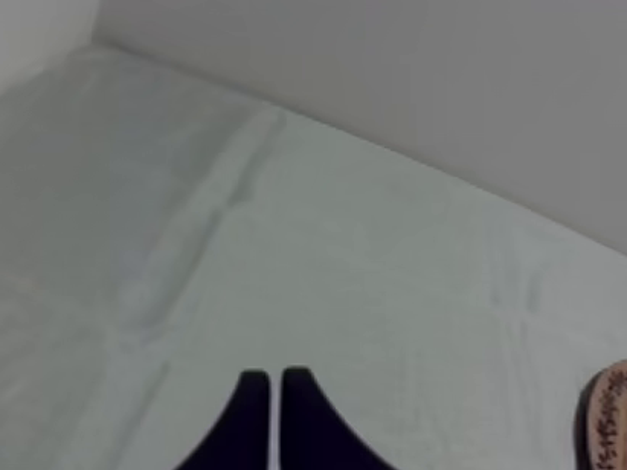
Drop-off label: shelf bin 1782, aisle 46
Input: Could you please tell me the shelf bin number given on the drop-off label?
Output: Shelf bin 1782
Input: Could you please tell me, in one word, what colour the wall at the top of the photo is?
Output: Grey
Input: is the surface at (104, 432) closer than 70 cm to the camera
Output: yes
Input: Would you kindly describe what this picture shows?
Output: A dim view shows a pale, creased surface beside a plain wall, with dark gripper fingers at the bottom and part of a rounded, brownish patterned object at the right edge.
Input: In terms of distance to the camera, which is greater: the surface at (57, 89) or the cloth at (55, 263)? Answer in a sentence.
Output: As for the surface at (57, 89) and the cloth at (55, 263), the farther away is the surface at (57, 89).
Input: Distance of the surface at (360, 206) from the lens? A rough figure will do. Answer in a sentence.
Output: The camera sees the surface at (360, 206) at a depth of 56 cm.
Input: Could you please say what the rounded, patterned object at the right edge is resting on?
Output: It is resting on the pale, creased covering.
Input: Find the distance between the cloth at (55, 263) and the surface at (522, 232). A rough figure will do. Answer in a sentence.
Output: Between the cloth at (55, 263) and the surface at (522, 232), the distance is 49 cm.
